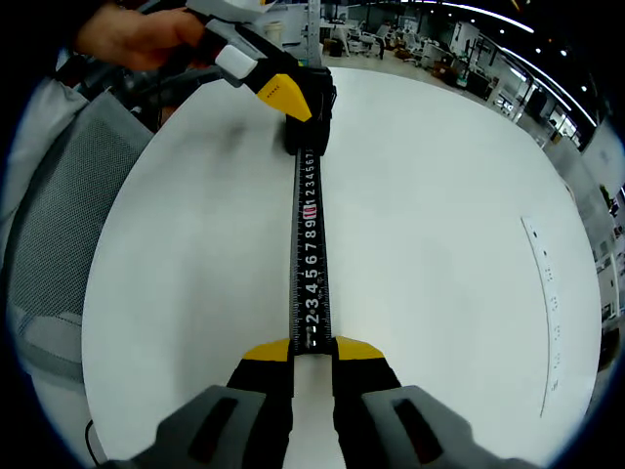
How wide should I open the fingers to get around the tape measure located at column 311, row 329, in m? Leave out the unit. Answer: 0.023
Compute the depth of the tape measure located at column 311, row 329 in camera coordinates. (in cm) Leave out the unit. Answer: 11.5
